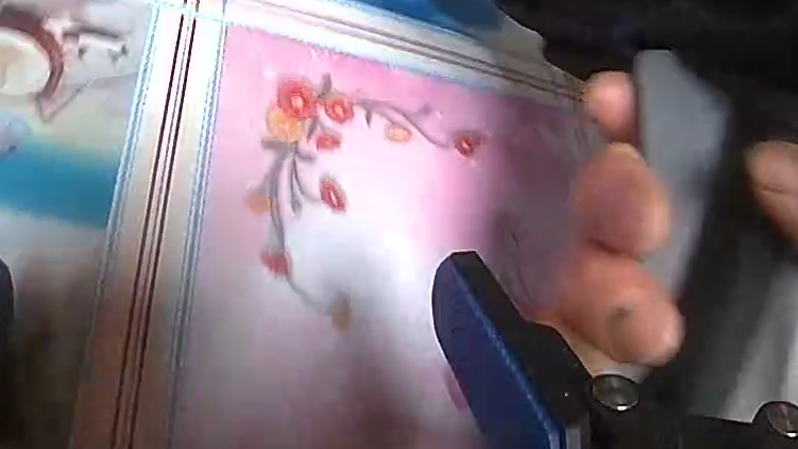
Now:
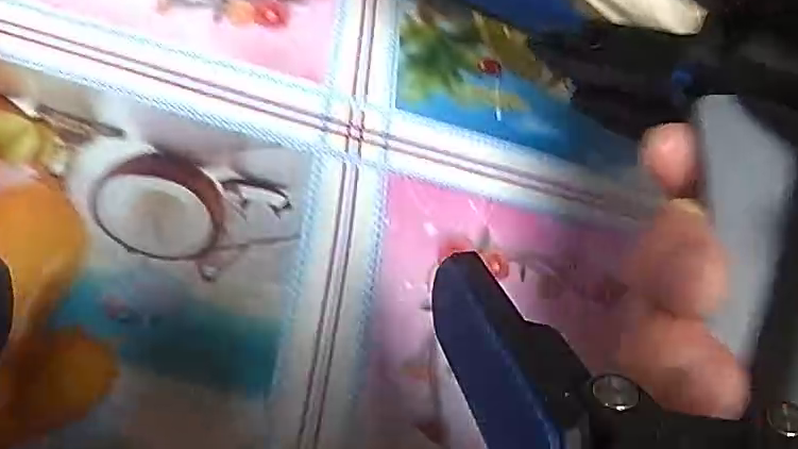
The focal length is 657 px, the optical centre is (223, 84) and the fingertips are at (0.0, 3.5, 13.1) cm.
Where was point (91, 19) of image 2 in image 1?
out of view
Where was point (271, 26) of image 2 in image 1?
out of view
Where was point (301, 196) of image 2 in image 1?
[138, 42]
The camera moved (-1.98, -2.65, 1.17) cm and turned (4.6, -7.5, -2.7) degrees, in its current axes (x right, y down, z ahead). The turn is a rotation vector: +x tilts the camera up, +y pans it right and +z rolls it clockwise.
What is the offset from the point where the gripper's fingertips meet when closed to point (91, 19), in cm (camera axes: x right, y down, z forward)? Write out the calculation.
Same point in image 1: out of view, so can't triangulate
Depth by eye ≈ 19.3 cm
Right of the camera = (x − centre x) × depth ÷ focal length = (91 − 223) × 19.3 ÷ 657 = -3.9 cm
Down from the camera = (y − centre y) × depth ÷ focal length = (19 − 84) × 19.3 ÷ 657 = -1.9 cm
Offset = (right, down, depth) − fingertips = (-3.9, -1.9, 19.3) − (0.0, 3.5, 13.1) = (-3.9, -5.4, 6.2) cm
Between the fingers? no
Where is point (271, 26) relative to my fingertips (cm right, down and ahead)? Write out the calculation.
Same point in image 1: out of view, so can't triangulate
Depth by eye ≈ 20.4 cm
Right of the camera = (x − centre x) × depth ÷ focal length = (271 − 223) × 20.4 ÷ 657 = 1.5 cm
Down from the camera = (y − centre y) × depth ÷ focal length = (26 − 84) × 20.4 ÷ 657 = -1.8 cm
Offset = (right, down, depth) − fingertips = (1.5, -1.8, 20.4) − (0.0, 3.5, 13.1) = (1.5, -5.3, 7.3) cm
Between the fingers? no
